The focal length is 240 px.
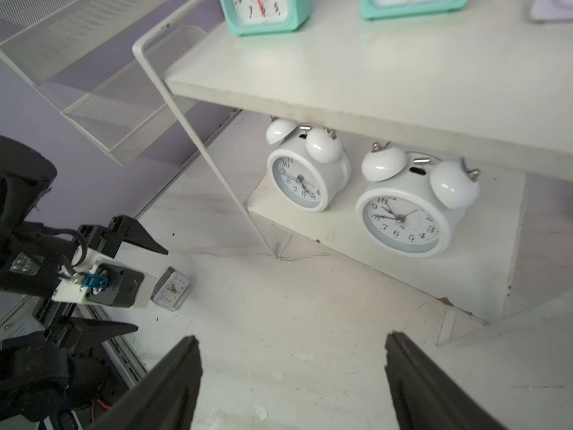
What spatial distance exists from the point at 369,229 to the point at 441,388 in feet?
0.605

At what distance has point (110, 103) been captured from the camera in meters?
0.522

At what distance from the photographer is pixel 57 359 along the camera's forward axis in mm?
337

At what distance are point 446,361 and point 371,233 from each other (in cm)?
22.8

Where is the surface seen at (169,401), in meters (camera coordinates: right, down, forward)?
(-0.038, 0.057, 0.081)

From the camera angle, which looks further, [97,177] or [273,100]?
[97,177]

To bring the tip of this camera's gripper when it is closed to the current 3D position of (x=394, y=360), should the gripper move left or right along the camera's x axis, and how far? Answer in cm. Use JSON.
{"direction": "right", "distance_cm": 3.6}

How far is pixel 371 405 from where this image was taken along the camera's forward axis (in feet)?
1.052

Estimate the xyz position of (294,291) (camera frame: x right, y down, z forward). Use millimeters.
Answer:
(15, 124, 422)

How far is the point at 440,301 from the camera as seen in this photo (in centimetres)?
21.8

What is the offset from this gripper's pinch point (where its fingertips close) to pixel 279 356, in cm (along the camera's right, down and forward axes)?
(-1.3, 15.4, 28.1)

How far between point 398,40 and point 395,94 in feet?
0.156

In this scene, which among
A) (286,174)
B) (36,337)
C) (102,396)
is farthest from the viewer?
(102,396)

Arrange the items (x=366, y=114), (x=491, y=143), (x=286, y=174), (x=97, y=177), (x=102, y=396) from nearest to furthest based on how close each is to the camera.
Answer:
(x=491, y=143), (x=366, y=114), (x=286, y=174), (x=102, y=396), (x=97, y=177)

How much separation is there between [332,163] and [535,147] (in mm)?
160

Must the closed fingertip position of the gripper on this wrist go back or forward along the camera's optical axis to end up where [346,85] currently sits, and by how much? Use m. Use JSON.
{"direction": "forward", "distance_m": 0.031}

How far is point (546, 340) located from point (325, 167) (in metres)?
0.366

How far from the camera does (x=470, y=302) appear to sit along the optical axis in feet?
0.690

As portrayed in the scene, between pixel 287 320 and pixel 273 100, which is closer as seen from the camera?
pixel 273 100

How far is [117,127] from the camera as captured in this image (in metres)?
0.546

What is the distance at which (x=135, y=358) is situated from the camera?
44.6cm

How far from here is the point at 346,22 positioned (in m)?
0.162

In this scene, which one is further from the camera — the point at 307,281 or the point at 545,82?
the point at 307,281

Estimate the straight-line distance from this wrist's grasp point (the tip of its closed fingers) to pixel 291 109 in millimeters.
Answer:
111

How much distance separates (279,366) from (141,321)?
0.916ft

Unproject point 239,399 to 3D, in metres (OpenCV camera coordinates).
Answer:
(-0.069, 0.254, 0.362)

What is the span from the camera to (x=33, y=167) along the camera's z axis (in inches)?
8.38
